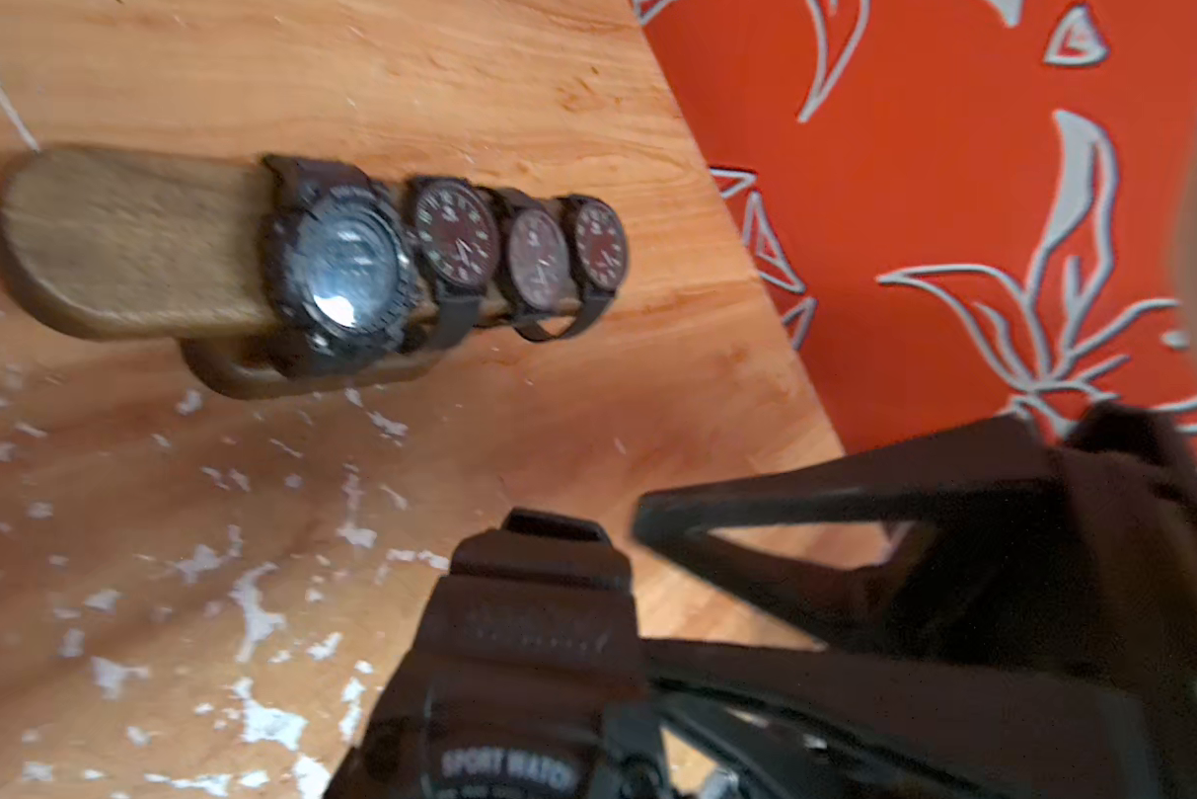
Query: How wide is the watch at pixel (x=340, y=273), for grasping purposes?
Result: 0.05m.
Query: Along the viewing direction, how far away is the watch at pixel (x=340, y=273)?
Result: 0.22m.
